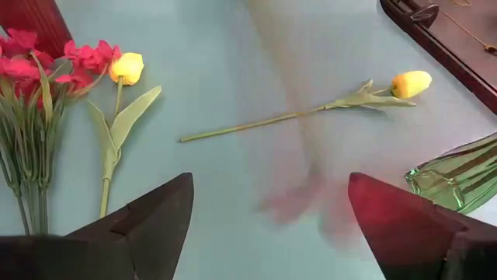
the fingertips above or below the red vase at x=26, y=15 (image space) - Below
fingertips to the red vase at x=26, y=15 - Left 25.1 cm, up 8.5 cm, forward 19.8 cm
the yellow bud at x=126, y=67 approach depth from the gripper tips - 19.1 cm
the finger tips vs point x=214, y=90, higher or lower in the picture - Lower
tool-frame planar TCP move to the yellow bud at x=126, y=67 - Left 15.0 cm, up 3.3 cm
